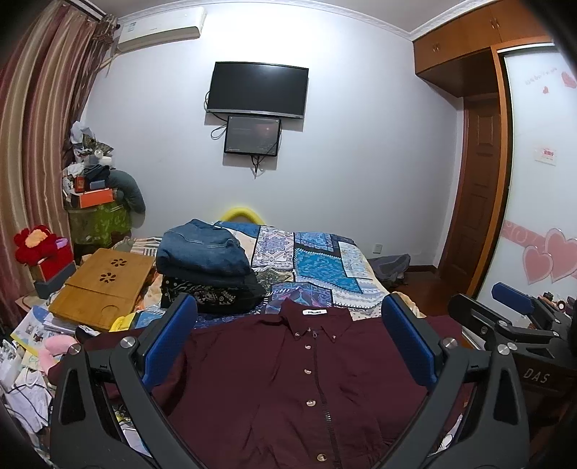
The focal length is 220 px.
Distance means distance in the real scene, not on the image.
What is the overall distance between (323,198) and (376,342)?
1451 millimetres

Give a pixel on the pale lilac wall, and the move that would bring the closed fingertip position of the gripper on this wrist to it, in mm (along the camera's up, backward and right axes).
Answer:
(360, 152), offset (706, -1550, 594)

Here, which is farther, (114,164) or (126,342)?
(114,164)

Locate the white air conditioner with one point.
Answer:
[162,30]

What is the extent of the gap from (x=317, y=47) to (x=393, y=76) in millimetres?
742

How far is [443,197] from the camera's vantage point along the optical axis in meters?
1.920

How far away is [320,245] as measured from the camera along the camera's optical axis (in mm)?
1030

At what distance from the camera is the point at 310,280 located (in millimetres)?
711

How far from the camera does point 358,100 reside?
60.39 inches

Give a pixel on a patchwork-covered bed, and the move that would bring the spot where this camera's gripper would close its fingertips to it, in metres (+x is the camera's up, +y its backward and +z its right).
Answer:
(317, 263), offset (-0.091, -0.788, 0.121)

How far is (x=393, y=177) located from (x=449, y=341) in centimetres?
200.6

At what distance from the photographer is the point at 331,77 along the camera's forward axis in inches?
57.07

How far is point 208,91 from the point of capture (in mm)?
1376

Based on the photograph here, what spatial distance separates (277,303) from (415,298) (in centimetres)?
162.1

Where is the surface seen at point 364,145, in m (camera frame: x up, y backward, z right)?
(0.725, -1.666, 0.629)

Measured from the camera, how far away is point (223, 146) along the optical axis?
1541 millimetres

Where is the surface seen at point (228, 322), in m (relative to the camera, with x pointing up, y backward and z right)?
(-0.213, -0.485, -0.145)

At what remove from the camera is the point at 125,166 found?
4.719 ft

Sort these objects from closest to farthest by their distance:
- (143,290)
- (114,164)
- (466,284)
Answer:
(143,290)
(114,164)
(466,284)

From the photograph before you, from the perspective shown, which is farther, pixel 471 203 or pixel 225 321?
pixel 471 203
